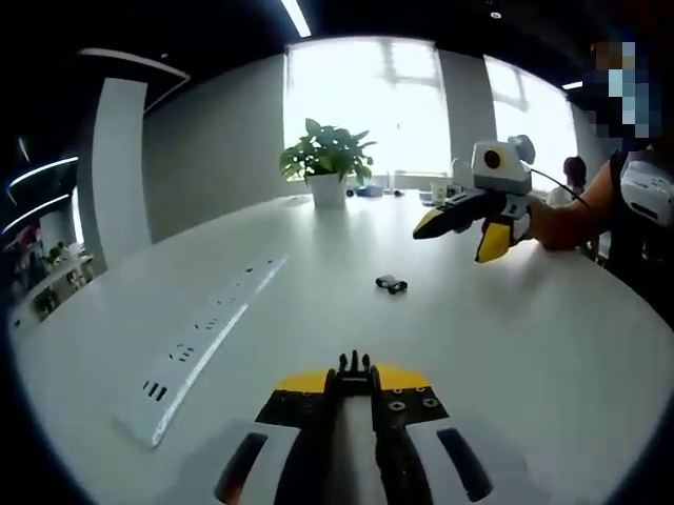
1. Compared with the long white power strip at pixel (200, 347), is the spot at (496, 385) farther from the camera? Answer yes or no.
no
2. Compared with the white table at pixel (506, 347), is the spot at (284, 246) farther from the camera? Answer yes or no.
yes
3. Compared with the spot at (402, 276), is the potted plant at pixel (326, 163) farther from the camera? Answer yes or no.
yes
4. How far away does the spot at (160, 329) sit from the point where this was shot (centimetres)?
The depth is 15.8 centimetres.
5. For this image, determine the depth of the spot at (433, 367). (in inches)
About 4.8 inches.
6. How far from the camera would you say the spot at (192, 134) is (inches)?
It's about 68.5 inches away.
